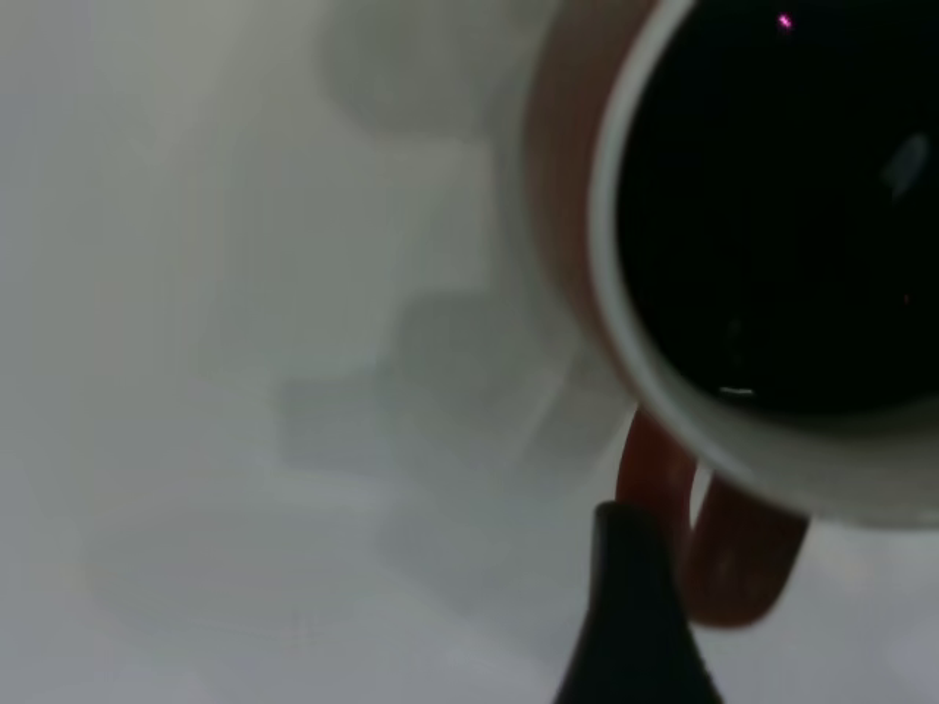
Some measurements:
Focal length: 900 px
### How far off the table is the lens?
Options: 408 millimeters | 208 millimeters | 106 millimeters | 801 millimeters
208 millimeters

